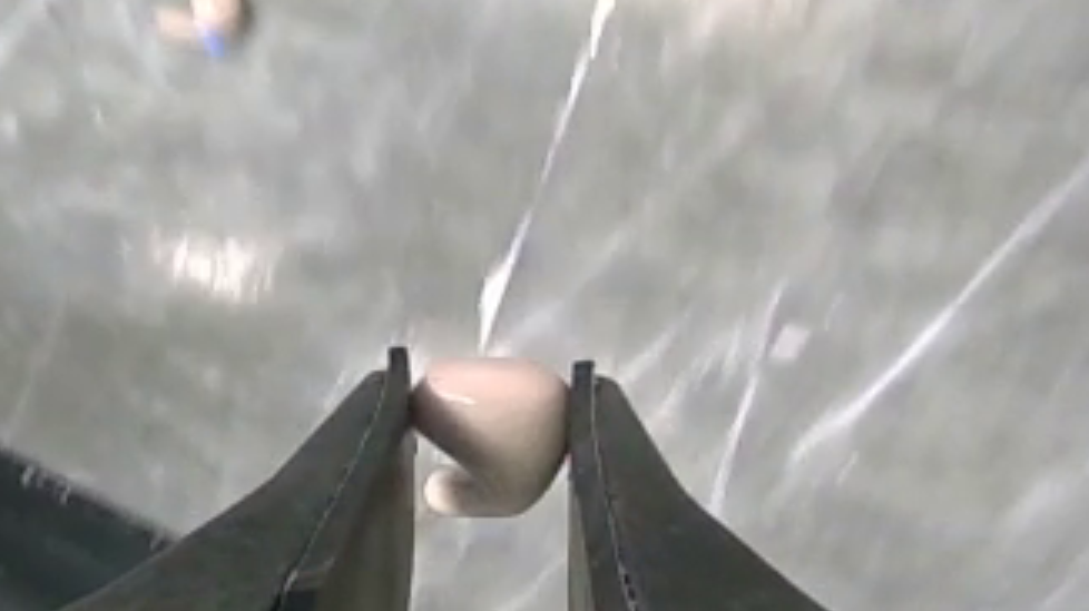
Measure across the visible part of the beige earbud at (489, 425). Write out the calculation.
Real size: about 1.7 cm
Opposite edges: (489, 358), (489, 515)
Apparent size = 515 - 358 = 157 px
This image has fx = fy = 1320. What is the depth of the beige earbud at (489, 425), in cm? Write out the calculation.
Depth = focal length * real size / apparent size = 1320 * 1.7 / 157 = 14.3 cm
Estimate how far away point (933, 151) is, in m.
0.361
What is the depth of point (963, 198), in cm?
35.9
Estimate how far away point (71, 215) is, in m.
0.436
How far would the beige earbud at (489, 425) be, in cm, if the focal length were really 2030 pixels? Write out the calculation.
Depth = focal length * real size / apparent size = 2030 * 1.7 / 157 = 22.0 cm
